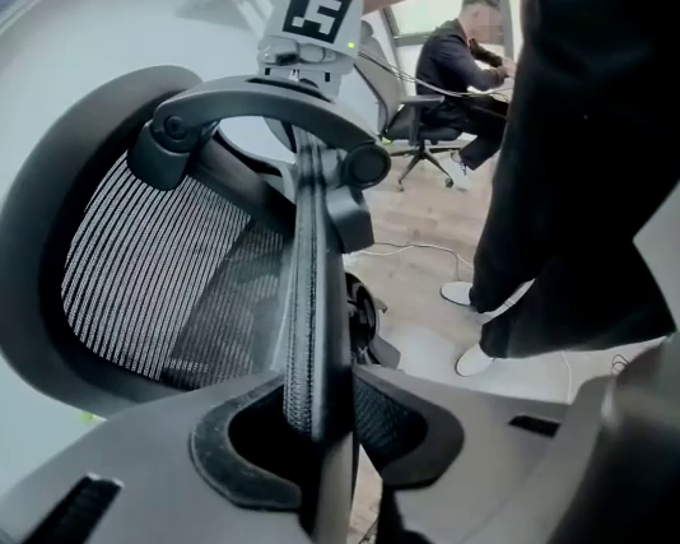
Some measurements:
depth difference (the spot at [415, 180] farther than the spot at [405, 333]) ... 0.49 m
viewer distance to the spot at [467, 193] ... 1.33 m
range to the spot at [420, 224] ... 1.34 m
